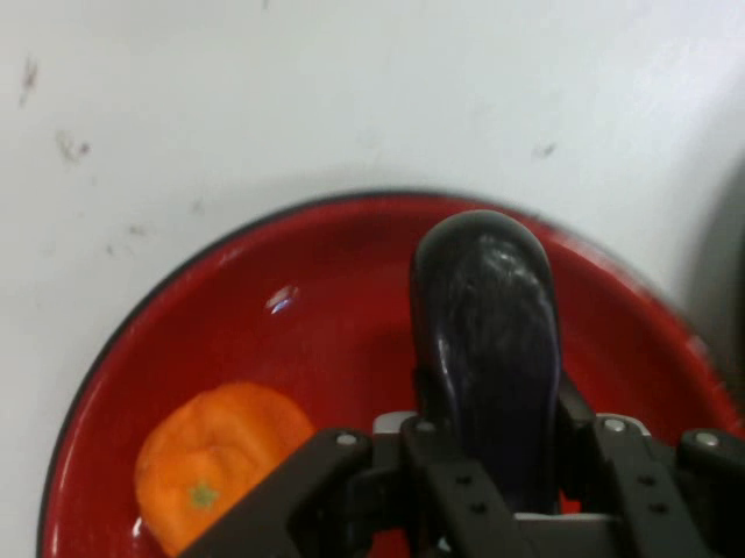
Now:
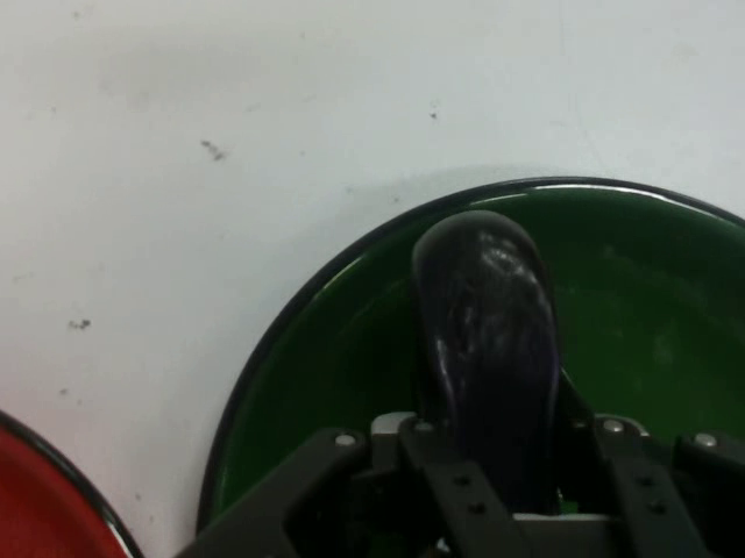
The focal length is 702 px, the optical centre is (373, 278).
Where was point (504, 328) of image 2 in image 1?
moved
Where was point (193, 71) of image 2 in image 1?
out of view
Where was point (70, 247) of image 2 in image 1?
[522, 82]
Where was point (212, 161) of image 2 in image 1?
out of view
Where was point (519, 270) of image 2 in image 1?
moved
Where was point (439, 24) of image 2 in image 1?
out of view
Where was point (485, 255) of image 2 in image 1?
moved
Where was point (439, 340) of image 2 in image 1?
moved
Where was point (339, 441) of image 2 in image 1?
on the gripper
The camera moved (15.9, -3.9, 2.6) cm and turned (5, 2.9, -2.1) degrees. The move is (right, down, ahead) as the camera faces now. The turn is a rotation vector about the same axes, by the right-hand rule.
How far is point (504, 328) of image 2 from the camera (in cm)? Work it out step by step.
Same point in image 1: it moved, so can't triangulate
Depth by eye ≈ 15.6 cm
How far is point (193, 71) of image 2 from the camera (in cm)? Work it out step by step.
Same point in image 1: out of view, so can't triangulate
Depth by eye ≈ 27.7 cm
